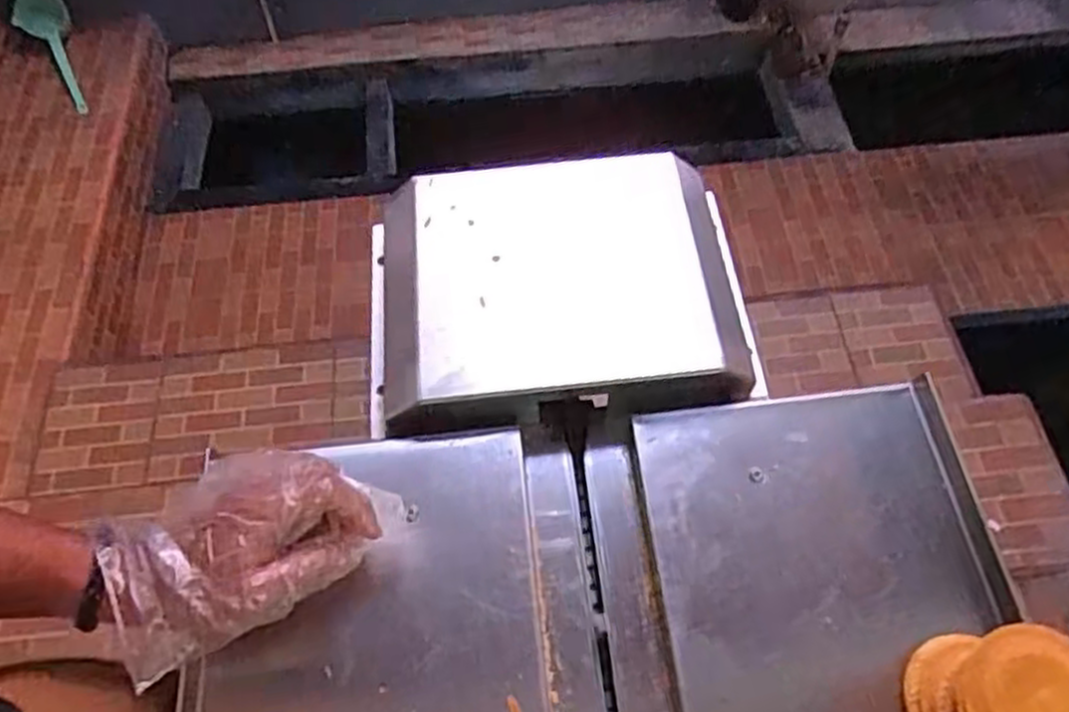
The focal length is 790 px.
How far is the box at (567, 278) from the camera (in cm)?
61.9
